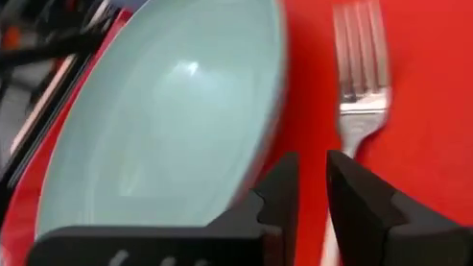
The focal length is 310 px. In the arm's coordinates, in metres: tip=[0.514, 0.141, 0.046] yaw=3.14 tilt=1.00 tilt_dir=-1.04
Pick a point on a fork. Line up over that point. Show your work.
Fork: pixel (362, 60)
Spot straight below the gripper: (360, 182)
Gap right in the image ≈ 0.009 m
Gap up in the image ≈ 0.060 m
Image right, in the arm's axes = (cos(yaw), sin(yaw)) = (cos(3.14), sin(3.14)) = (-1.000, 0.002)
Image up, in the arm's axes = (-sin(yaw), cos(yaw)) = (-0.002, -1.000)
Move = gap right * image right + gap up * image up = 0.009 * (-1.000, 0.002) + 0.060 * (-0.002, -1.000) = (-0.009, -0.060) m
New position = tip + move = (0.514, 0.141) + (-0.009, -0.060) = (0.505, 0.081) m
Distance to move = sqrt((-0.009)^2 + (-0.060)^2) = 0.061 m
Already lined up (within 0.02 m)? 0.061 >= 0.02, so no
